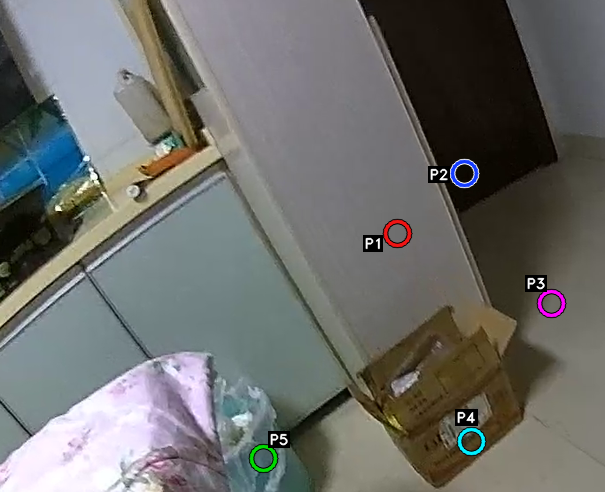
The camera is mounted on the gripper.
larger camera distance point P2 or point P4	Point P2
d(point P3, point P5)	87.0 centimeters
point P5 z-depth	109.3 centimeters
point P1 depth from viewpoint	106.6 centimeters
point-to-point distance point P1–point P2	117.3 centimeters
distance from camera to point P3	137.3 centimeters
